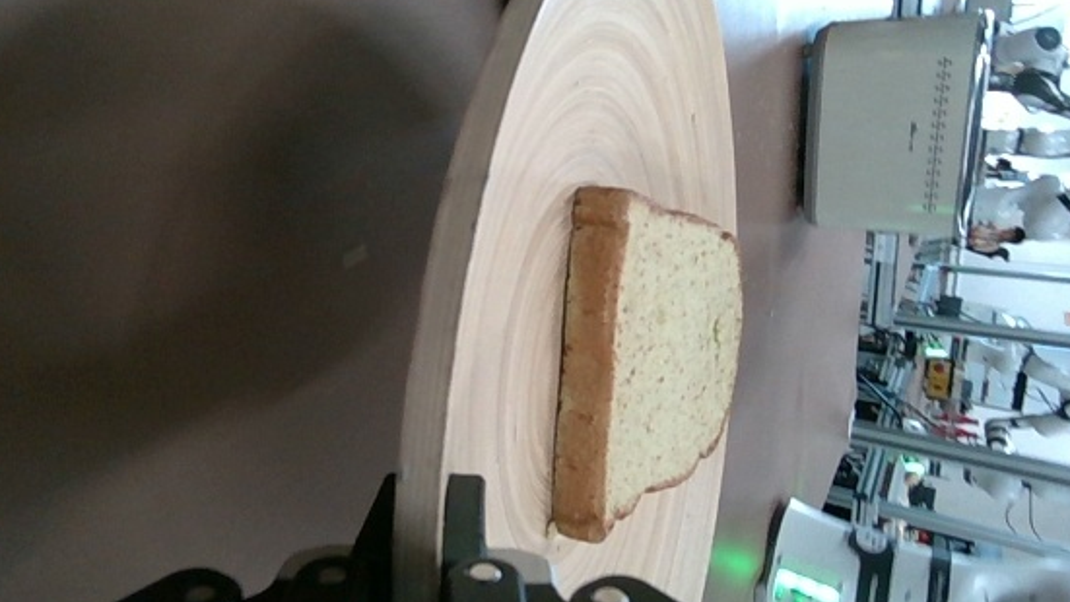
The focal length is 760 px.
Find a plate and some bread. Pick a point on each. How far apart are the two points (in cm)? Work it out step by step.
Plate: at (568, 82), depth ≈ 21.2 cm
Bread: at (665, 352), depth ≈ 25.7 cm
Offset across the image ≈ 9.0 cm
Depth offset = 25.7 − 21.2 = 4.5 cm
Distance = √(offset across the image² + depth offset²) = √(9.0² + 4.5²) = 10.1 cm
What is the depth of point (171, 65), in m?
0.220
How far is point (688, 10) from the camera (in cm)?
25.6
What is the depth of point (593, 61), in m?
0.221
